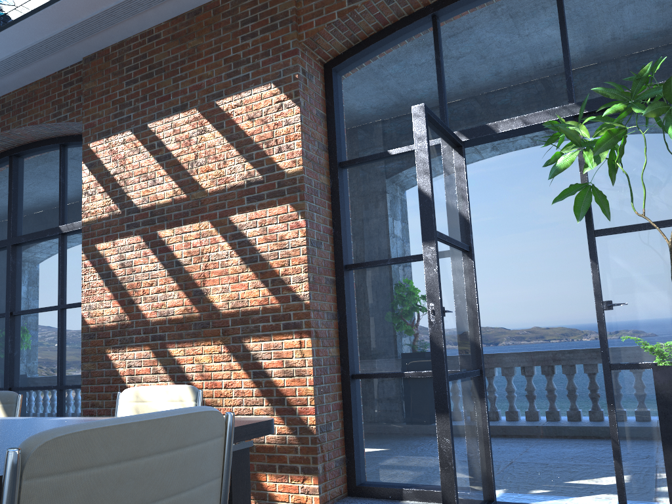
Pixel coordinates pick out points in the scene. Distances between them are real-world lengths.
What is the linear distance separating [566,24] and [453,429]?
9.03 ft

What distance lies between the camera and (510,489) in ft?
13.7

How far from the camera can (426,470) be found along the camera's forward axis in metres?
4.06

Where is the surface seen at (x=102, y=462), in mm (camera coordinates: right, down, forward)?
(-421, 337, 1046)

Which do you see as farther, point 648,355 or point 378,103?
point 378,103

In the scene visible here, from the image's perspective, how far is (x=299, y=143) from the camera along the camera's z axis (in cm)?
427

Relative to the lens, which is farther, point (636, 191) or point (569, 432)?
point (569, 432)

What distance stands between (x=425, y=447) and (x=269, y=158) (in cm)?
240

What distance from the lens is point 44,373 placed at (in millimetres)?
6193

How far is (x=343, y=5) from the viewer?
4224 millimetres

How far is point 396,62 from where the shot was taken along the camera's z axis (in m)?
4.47

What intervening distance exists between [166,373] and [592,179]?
3.43m

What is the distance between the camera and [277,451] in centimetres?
410

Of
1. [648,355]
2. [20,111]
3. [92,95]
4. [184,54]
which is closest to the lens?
[648,355]

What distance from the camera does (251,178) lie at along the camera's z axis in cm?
445

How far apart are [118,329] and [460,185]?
122 inches

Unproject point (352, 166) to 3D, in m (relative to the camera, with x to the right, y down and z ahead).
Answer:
(0.13, -0.86, 4.58)

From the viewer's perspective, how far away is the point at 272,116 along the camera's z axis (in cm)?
441

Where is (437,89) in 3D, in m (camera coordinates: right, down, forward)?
(0.75, -1.37, 4.29)

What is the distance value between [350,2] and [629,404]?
3.29m

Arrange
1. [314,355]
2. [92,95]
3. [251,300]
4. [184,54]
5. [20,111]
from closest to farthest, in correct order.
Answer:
[314,355], [251,300], [184,54], [92,95], [20,111]

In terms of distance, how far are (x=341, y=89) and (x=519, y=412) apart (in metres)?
4.55
